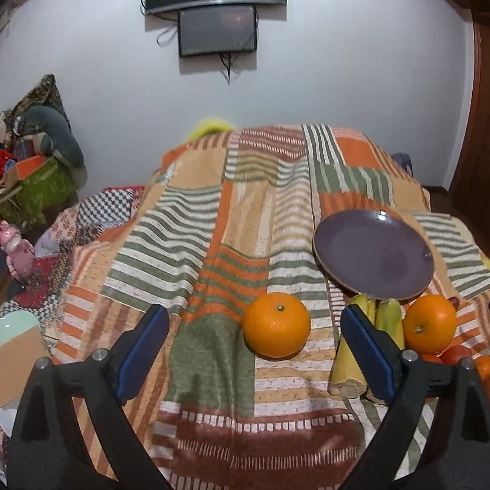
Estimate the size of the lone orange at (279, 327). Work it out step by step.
Actual size ~ 6.4 cm
Endpoints: (243, 317), (309, 336)
Apparent size = sqrt((309 - 243)**2 + (336 - 317)**2) = 69 px
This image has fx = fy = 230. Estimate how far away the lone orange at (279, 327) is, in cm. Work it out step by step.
Depth = focal length * actual size / apparent size = 230 * 6.4 / 69 = 21.3 cm
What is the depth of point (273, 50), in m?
0.923
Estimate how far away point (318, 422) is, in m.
0.145
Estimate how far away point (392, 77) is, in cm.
103.3
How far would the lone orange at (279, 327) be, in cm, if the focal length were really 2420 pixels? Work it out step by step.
Depth = focal length * actual size / apparent size = 2420 * 6.4 / 69 = 224.5 cm
